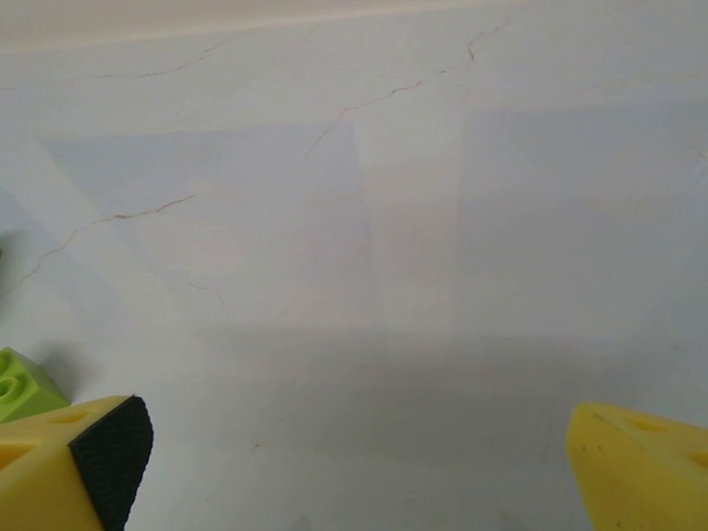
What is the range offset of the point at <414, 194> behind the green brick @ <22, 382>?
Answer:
0.059 m
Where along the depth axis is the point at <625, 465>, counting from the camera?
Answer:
0.076 m
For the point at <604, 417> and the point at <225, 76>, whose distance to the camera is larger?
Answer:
The point at <225, 76>
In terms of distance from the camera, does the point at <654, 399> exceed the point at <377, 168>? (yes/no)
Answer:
No
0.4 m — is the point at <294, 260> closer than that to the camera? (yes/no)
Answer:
Yes
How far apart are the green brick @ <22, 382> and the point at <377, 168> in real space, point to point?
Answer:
0.189 m
